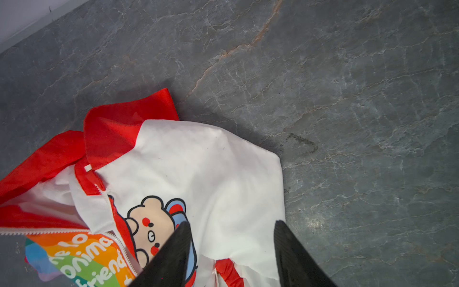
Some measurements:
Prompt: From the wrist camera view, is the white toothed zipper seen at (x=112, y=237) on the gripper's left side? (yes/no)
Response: Yes

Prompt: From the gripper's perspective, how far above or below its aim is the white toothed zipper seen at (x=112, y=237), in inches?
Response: Down by 7.4 inches

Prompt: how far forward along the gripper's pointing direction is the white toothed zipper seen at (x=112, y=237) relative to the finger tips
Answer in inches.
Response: 4.8 inches

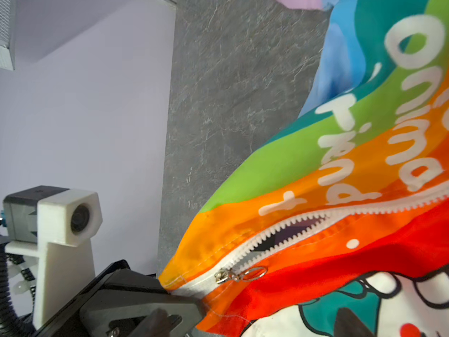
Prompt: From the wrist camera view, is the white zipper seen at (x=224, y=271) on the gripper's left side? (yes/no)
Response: Yes

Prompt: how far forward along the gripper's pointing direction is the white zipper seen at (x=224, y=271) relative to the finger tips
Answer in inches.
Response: 2.1 inches

